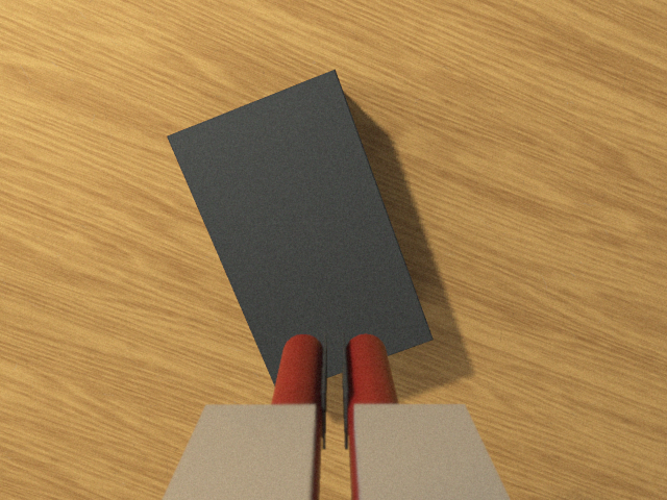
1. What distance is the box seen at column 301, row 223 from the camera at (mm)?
Looks like 302 millimeters.
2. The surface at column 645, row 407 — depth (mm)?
About 390 millimeters from the camera.
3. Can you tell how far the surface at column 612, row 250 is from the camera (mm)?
367 millimeters.
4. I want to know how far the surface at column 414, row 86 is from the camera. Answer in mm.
Approximately 344 millimeters.
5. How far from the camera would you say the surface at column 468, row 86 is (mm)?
The depth is 345 millimeters.
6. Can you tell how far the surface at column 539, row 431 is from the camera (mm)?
Somewhere near 392 millimeters.
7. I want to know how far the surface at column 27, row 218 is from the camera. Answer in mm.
I'd say 355 millimeters.
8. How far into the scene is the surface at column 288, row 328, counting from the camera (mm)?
Looks like 314 millimeters.
